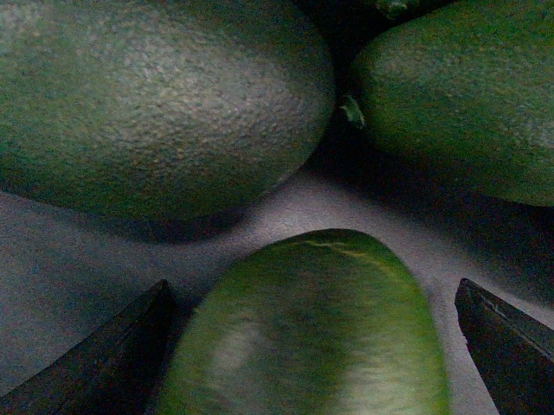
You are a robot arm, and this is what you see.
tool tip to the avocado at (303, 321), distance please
Approximately 3.7 centimeters
